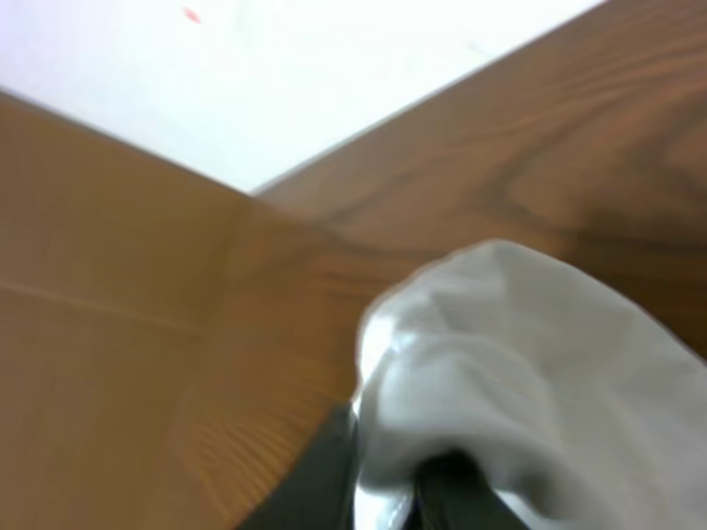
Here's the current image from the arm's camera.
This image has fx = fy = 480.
Is it the case that point x=345, y=205 lies farther from the camera than point x=19, y=306? Yes or no?
Answer:
no
Need depth of point x=563, y=351 from the camera.
Answer:
16.3 cm
How far back is point x=473, y=80 relative to point x=653, y=362, as seen by the camera?
Answer:
16.4 cm
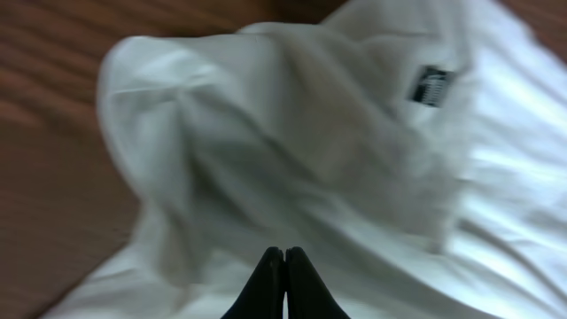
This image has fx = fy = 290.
Need depth of point x=539, y=118 from the camera.
Answer:
14.5 cm
